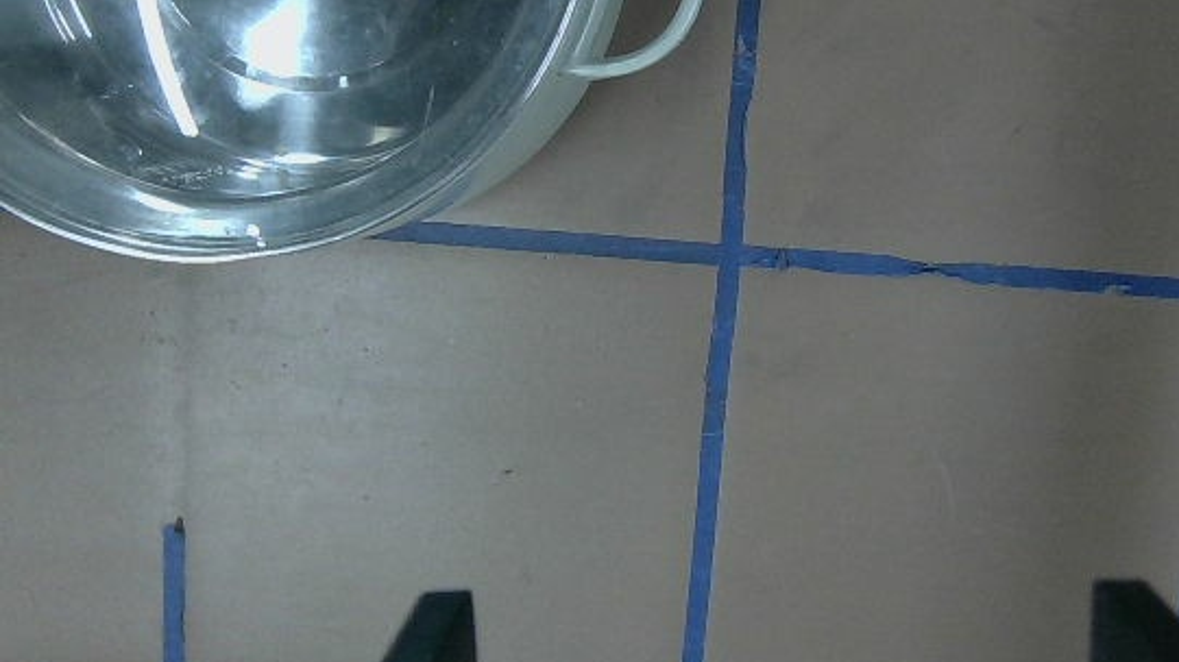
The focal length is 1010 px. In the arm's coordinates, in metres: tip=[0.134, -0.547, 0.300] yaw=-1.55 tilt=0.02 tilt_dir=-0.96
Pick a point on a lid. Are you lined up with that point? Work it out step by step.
Lid: at (327, 79)
Going straight down, the gripper lands at: (721, 314)
Gap right in the picture ~ -0.147 m
Gap up in the picture ~ 0.103 m
Picture right, in the arm's axes = (cos(yaw), sin(yaw)) = (cos(-1.55), sin(-1.55)) = (0.021, -1.000)
Picture up, in the arm's axes = (-sin(yaw), cos(yaw)) = (1.000, 0.021)
Move = gap right * picture right + gap up * picture up = -0.147 * (0.021, -1.000) + 0.103 * (1.000, 0.021) = (0.100, 0.149) m
Goal = tip + move = (0.134, -0.547) + (0.100, 0.149) = (0.234, -0.398) m
Length of the move = sqrt(0.100**2 + 0.149**2) = 0.179 m
Lined up (within 0.02 m)? 0.179 >= 0.02, so no
